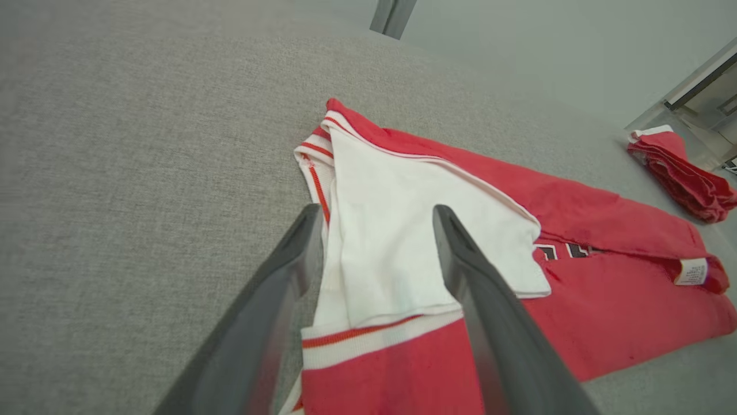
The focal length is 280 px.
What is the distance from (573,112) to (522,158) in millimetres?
261

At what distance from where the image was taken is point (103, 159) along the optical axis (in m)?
0.140

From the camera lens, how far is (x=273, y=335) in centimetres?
6.5

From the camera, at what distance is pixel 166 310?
4.66 inches

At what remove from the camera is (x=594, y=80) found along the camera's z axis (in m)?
0.826

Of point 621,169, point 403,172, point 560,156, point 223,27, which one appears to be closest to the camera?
point 403,172

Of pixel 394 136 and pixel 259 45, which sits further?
pixel 259 45

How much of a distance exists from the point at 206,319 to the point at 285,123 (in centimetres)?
13.1

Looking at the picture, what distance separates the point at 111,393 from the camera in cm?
9.9

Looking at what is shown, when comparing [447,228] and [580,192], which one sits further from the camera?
[580,192]

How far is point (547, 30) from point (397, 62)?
2.041 ft

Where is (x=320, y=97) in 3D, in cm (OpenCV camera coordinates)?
(-3.8, -8.1, 22.5)

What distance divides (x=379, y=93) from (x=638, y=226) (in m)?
0.277

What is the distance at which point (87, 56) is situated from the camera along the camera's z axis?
0.565ft

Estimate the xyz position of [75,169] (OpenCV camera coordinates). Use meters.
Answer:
(-0.146, -0.014, 0.132)

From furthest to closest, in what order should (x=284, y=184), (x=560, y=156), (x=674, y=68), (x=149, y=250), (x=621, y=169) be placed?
(x=674, y=68)
(x=621, y=169)
(x=560, y=156)
(x=284, y=184)
(x=149, y=250)

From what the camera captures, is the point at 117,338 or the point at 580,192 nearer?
the point at 117,338

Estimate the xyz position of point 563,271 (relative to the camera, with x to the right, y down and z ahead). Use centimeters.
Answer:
(14.8, 5.6, 20.9)

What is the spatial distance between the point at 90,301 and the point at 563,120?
20.23 inches

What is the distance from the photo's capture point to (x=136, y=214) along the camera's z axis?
5.22 inches

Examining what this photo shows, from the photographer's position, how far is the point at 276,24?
272 millimetres

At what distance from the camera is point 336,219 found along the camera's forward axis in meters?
0.162

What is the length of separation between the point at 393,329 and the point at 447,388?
37mm
